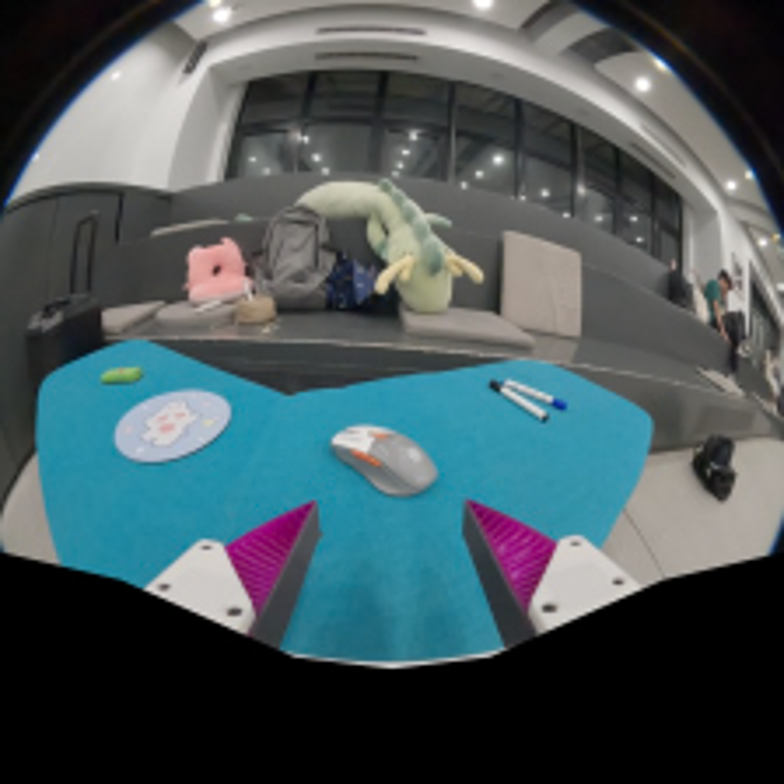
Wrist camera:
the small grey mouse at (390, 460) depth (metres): 0.305
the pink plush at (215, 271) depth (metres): 1.125
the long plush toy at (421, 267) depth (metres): 0.985
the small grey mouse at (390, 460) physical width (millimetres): 60
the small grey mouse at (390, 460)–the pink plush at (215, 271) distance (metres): 1.288
